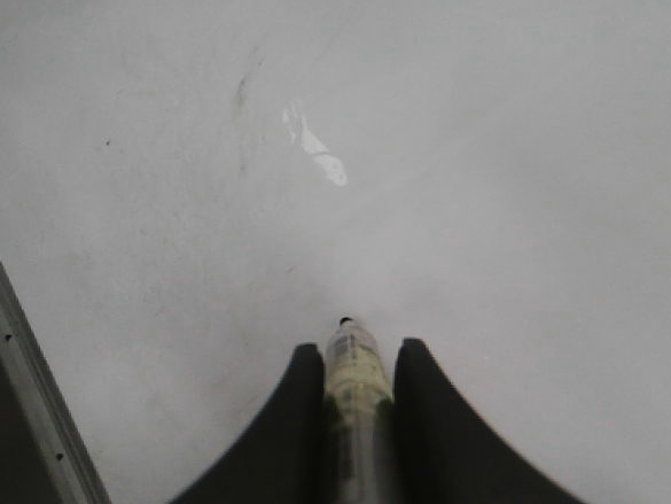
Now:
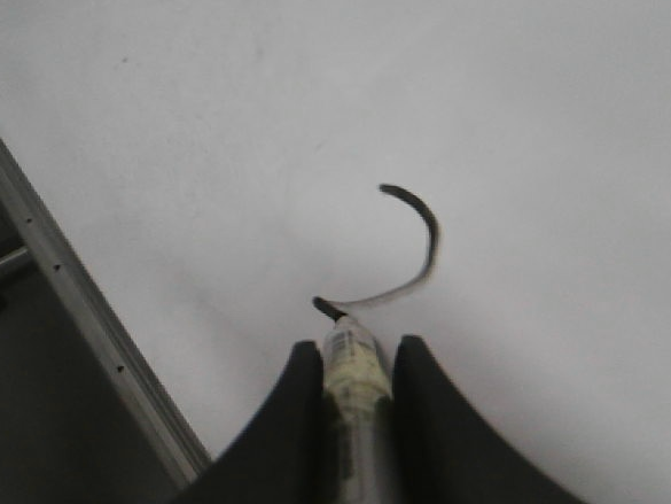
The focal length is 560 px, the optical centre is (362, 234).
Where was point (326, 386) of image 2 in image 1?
on the gripper
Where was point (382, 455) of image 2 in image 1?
on the gripper
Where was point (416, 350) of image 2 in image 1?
on the gripper
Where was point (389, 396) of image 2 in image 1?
on the gripper
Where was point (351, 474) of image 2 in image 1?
on the gripper
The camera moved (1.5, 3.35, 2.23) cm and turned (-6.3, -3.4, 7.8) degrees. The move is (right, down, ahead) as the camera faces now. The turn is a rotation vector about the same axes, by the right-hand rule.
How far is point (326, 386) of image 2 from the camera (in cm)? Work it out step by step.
Same point in image 1: it moves with the camera, so can't triangulate
Estimated depth ≈ 9.9 cm
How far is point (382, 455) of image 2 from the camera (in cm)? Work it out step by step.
Same point in image 1: it moves with the camera, so can't triangulate
Estimated depth ≈ 8.2 cm
